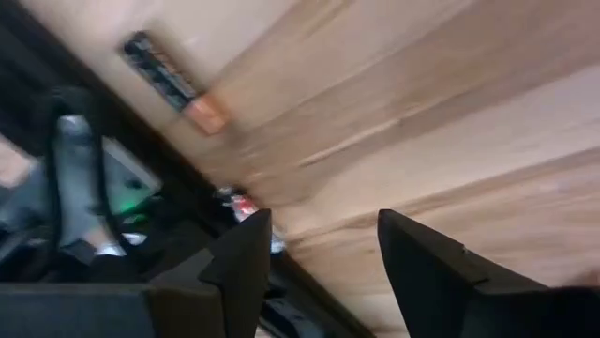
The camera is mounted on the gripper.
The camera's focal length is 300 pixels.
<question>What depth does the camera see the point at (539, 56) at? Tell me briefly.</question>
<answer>Maybe 0.093 m.</answer>
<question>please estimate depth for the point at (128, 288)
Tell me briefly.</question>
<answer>Looks like 0.035 m.</answer>
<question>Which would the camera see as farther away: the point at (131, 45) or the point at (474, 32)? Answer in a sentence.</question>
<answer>The point at (131, 45) is further away.</answer>
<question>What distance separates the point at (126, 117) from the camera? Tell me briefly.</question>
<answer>0.152 m.</answer>
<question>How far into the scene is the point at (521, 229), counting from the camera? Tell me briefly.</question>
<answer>0.141 m or so.</answer>
